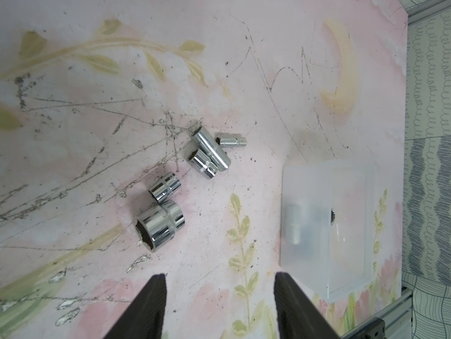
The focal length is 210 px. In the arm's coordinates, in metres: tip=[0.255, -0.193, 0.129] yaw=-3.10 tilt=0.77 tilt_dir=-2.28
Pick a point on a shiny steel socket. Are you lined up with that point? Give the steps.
Shiny steel socket: at (161, 221)
Going straight down, the gripper lands at: (162, 243)
Gap right in the picture: about -0.001 m
Gap up in the picture: about 0.017 m
Picture right, in the arm's axes = (cos(yaw), sin(yaw)) = (cos(-3.10), sin(-3.10)) = (-0.999, -0.042)
Picture up, in the arm's axes = (-sin(yaw), cos(yaw)) = (0.042, -0.999)
Move = gap right * picture right + gap up * picture up = -0.001 * (-0.999, -0.042) + 0.017 * (0.042, -0.999) = (0.002, -0.017) m
New position = tip + move = (0.255, -0.193) + (0.002, -0.017) = (0.257, -0.210) m
Length of the move = sqrt(0.002^2 + (-0.017)^2) = 0.017 m
Lined up (within 0.02 m)? 0.017 < 0.02, so yes
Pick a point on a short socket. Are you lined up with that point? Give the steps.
Short socket: at (200, 160)
Going straight down, the gripper lands at: (162, 243)
Gap right in the picture: about 0.040 m
Gap up in the picture: about 0.064 m
Picture right, in the arm's axes = (cos(yaw), sin(yaw)) = (cos(-3.10), sin(-3.10)) = (-0.999, -0.042)
Picture up, in the arm's axes = (-sin(yaw), cos(yaw)) = (0.042, -0.999)
Move = gap right * picture right + gap up * picture up = 0.040 * (-0.999, -0.042) + 0.064 * (0.042, -0.999) = (-0.037, -0.066) m
New position = tip + move = (0.255, -0.193) + (-0.037, -0.066) = (0.218, -0.259) m
Length of the move = sqrt((-0.037)^2 + (-0.066)^2) = 0.076 m
Lined up (within 0.02 m)? 0.076 >= 0.02, so no
